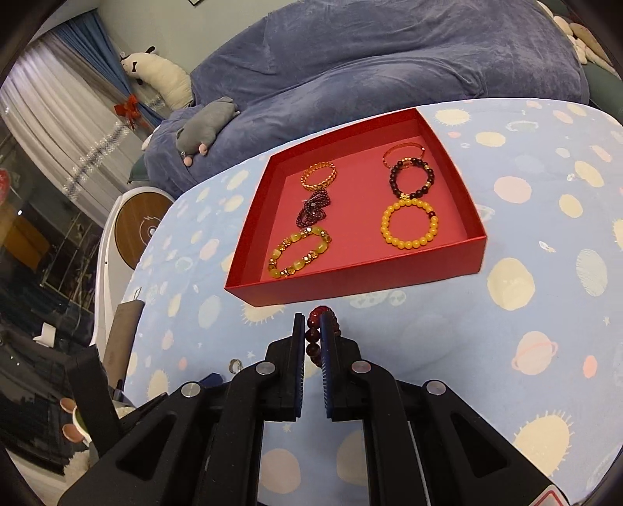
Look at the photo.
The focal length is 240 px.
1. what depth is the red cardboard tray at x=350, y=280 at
Depth: 0.196 meters.
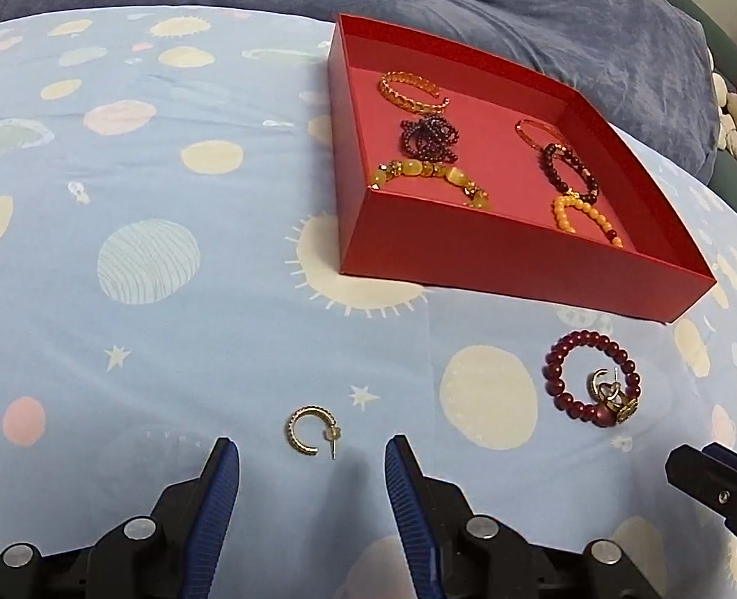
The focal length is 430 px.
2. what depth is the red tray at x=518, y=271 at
Depth: 0.194 meters.
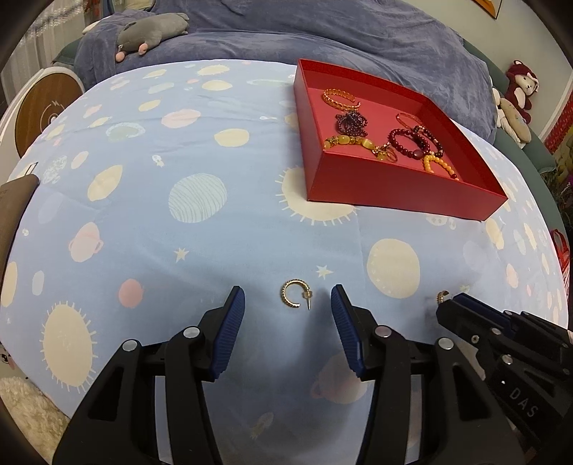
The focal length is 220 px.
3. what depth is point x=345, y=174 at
Depth: 0.142 meters.
